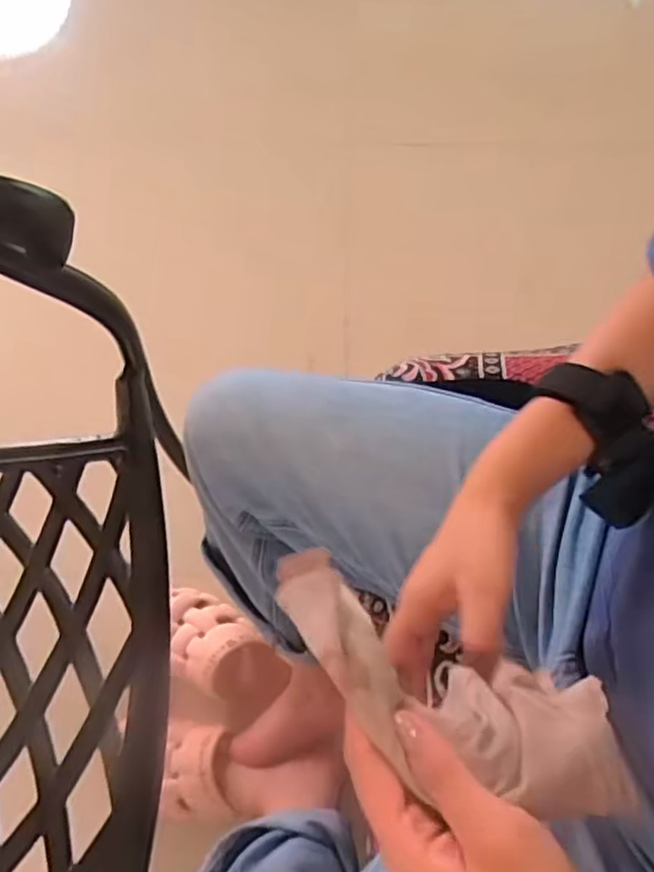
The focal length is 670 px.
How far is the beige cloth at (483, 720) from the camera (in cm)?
29.8
